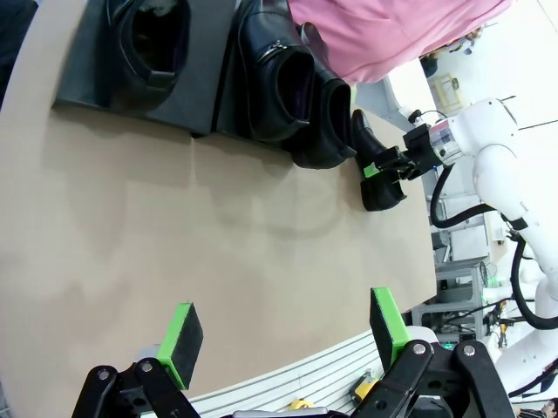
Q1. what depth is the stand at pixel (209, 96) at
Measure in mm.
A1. Roughly 405 millimetres from the viewpoint.

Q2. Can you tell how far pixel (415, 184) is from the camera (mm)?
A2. Estimated at 1035 millimetres.

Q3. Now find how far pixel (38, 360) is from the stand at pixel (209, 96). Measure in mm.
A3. That's roughly 403 millimetres.

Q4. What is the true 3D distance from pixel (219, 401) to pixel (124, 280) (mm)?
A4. ~358 millimetres

